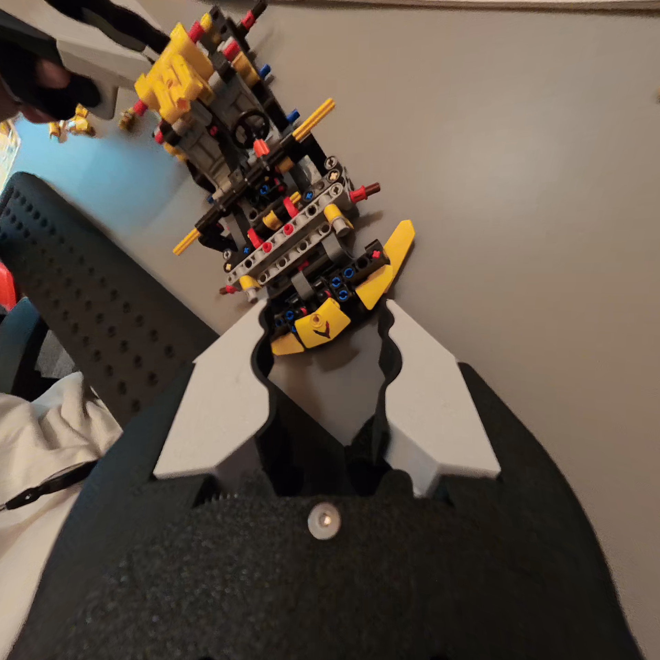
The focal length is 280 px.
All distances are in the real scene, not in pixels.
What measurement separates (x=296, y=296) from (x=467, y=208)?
0.099 meters

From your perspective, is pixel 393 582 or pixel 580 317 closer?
pixel 393 582

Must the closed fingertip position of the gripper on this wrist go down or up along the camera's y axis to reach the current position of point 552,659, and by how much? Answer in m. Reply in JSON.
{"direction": "down", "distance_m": 0.058}

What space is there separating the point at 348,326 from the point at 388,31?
0.173m

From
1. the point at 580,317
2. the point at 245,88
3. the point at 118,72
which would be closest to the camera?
the point at 580,317

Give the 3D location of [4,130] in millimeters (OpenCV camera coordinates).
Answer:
(-465, -286, 396)

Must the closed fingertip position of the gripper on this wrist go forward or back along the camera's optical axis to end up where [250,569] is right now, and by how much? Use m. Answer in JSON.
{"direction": "back", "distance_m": 0.108}

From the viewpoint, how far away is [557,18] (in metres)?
0.126

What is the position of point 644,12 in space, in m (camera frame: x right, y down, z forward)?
(0.129, -0.130, 0.114)

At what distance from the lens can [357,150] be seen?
0.166 m

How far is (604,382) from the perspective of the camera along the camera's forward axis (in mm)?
114

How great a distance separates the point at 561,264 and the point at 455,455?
0.360 feet

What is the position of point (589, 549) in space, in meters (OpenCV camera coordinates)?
(0.046, 0.039, 0.049)

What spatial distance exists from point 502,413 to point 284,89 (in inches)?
9.23

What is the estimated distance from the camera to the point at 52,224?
27.9cm

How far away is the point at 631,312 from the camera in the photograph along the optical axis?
112 millimetres

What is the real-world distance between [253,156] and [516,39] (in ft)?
0.459

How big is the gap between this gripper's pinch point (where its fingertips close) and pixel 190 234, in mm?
93

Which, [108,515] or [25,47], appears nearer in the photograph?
[108,515]

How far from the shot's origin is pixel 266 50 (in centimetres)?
19.8

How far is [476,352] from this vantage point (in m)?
0.135

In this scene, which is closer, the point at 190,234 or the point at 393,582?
the point at 393,582

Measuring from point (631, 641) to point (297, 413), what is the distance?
0.472 feet

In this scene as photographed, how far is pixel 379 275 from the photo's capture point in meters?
0.140

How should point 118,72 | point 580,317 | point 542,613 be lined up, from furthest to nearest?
point 118,72 > point 580,317 > point 542,613

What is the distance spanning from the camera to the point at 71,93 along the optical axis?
0.187 metres

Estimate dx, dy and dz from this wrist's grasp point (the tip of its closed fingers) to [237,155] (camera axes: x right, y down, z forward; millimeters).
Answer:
(-51, -81, 1)
